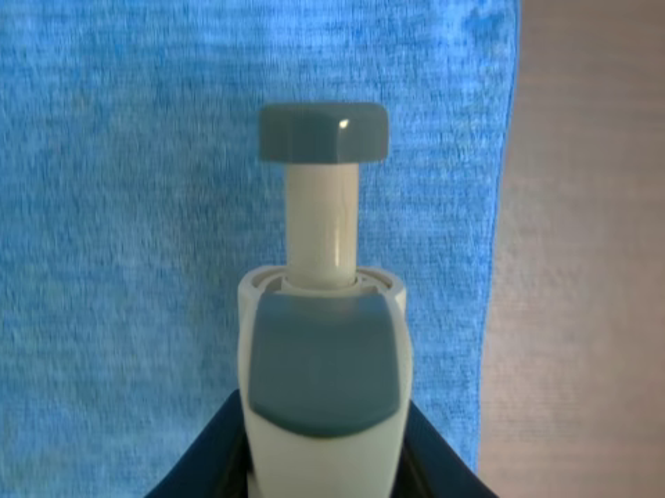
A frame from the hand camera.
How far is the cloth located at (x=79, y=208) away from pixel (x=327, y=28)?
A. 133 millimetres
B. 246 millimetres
A. 133 millimetres

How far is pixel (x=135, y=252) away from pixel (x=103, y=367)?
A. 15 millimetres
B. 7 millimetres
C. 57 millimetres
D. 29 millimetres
C. 57 millimetres

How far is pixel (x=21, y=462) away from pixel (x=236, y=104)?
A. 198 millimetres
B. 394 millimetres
A. 198 millimetres

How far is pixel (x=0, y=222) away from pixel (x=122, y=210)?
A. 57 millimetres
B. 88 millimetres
A. 57 millimetres

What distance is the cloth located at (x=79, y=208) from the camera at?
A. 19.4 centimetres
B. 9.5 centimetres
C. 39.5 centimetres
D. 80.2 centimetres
A. 19.4 centimetres

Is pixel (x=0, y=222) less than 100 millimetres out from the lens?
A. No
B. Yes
A. No

